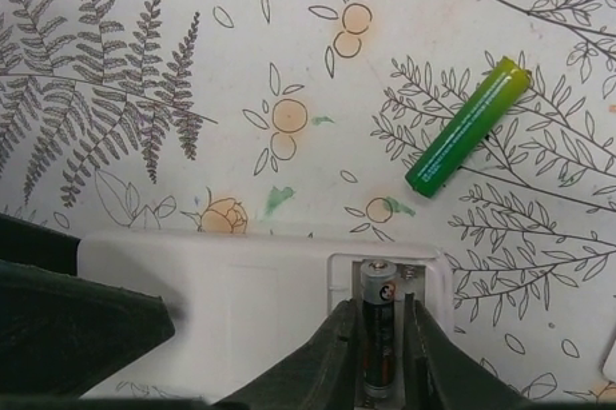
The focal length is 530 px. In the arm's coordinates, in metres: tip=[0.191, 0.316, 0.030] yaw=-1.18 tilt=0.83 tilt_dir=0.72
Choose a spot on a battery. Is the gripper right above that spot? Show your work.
Battery: pixel (377, 273)
Spot straight below the gripper: (380, 313)
Error right in the image ≈ 0.000 m
Error up in the image ≈ 0.012 m
Image right, in the arm's axes = (cos(yaw), sin(yaw)) = (cos(-1.18), sin(-1.18)) = (0.381, -0.925)
Image up, in the arm's axes = (-sin(yaw), cos(yaw)) = (0.925, 0.381)
Move = error right × image right + error up × image up = 0.000 × (0.381, -0.925) + 0.012 × (0.925, 0.381) = (0.011, 0.005) m
Goal = tip + move = (0.191, 0.316) + (0.011, 0.005) = (0.202, 0.321) m
Distance to move = √(0.011² + 0.005²) = 0.012 m
Lined up (within 0.02 m)? 0.012 < 0.02, so yes
